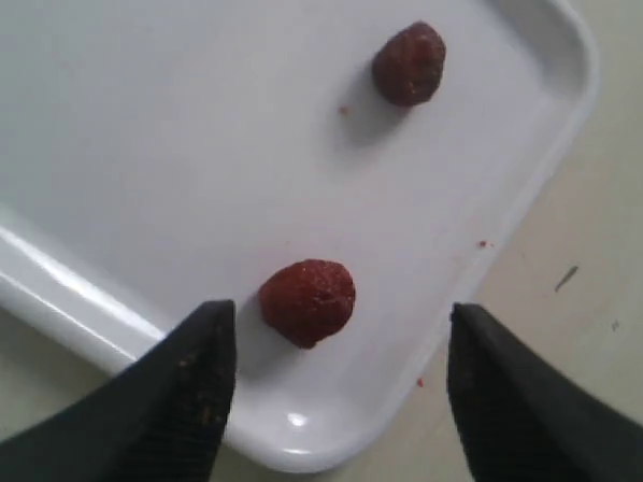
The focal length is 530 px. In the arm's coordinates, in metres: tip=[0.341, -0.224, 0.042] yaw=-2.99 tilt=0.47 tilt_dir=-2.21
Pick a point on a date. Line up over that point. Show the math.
Date: pixel (306, 302)
Going straight down, the gripper lands at: (306, 305)
Error right in the picture ≈ 0.001 m
Error up in the picture ≈ 0.001 m
Picture right, in the arm's axes = (cos(yaw), sin(yaw)) = (cos(-2.99), sin(-2.99)) = (-0.989, -0.151)
Picture up, in the arm's axes = (-sin(yaw), cos(yaw)) = (0.151, -0.989)
Move = error right × picture right + error up × picture up = 0.001 × (-0.989, -0.151) + 0.001 × (0.151, -0.989) = (-0.001, -0.001) m
Goal = tip + move = (0.341, -0.224) + (-0.001, -0.001) = (0.340, -0.225) m
Distance to move = √((-0.001)² + (-0.001)²) = 0.001 m
Lined up already (within 0.02 m)? 0.001 < 0.02, so yes
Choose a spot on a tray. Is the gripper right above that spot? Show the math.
Tray: pixel (65, 289)
Going straight down, the gripper lands at: (306, 305)
Error right in the picture ≈ -0.064 m
Error up in the picture ≈ 0.006 m
Picture right, in the arm's axes = (cos(yaw), sin(yaw)) = (cos(-2.99), sin(-2.99)) = (-0.989, -0.151)
Picture up, in the arm's axes = (-sin(yaw), cos(yaw)) = (0.151, -0.989)
Move = error right × picture right + error up × picture up = -0.064 × (-0.989, -0.151) + 0.006 × (0.151, -0.989) = (0.064, 0.004) m
Goal = tip + move = (0.341, -0.224) + (0.064, 0.004) = (0.405, -0.220) m
Distance to move = √(0.064² + 0.004²) = 0.064 m
Lined up (within 0.02 m)? 0.064 ≥ 0.02, so no
